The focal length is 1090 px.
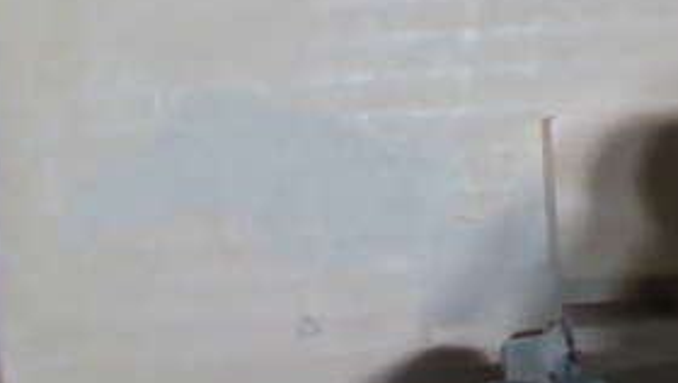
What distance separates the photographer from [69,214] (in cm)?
22.6

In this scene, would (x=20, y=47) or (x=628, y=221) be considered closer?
(x=628, y=221)

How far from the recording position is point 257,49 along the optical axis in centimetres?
21.8

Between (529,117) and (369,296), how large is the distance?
0.154 ft

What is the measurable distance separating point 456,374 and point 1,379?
92 mm

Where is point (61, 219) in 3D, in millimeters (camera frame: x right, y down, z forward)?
(-54, 5, 226)

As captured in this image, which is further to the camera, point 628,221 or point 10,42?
point 10,42

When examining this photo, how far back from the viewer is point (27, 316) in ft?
0.748

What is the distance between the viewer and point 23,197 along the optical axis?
0.753 ft

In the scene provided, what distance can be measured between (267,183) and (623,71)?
73 mm

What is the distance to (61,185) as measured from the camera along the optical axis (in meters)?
0.226

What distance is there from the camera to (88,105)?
0.734 ft

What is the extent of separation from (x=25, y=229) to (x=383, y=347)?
0.249 feet

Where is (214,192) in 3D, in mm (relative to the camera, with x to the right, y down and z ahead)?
(-24, 0, 219)

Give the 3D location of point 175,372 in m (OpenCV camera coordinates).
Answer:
(-0.031, 0.035, 0.221)

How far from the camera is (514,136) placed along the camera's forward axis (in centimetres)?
21.2

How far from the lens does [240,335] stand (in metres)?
0.219

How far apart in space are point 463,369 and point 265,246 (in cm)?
4.5

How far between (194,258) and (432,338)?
0.049 metres

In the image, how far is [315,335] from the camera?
0.217 meters
